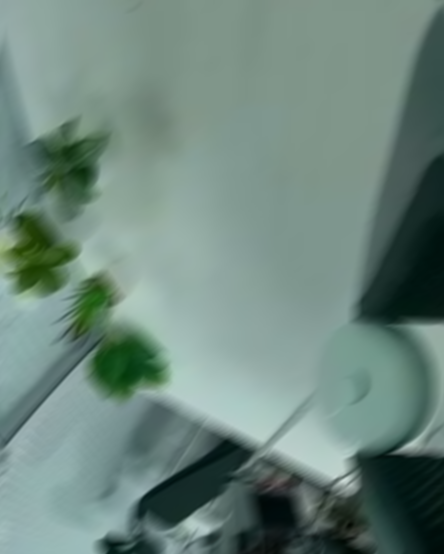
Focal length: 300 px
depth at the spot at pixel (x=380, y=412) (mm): 96
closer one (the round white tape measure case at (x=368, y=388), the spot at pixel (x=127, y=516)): round white tape measure case at (x=368, y=388)
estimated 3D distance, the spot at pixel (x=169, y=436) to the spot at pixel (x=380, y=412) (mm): 1451
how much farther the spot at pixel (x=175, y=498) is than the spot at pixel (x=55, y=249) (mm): 563
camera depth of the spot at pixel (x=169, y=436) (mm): 1318
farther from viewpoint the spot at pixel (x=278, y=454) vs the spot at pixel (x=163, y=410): spot at pixel (x=163, y=410)
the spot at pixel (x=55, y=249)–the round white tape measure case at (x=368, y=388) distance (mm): 337
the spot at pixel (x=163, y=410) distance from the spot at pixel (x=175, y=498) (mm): 378
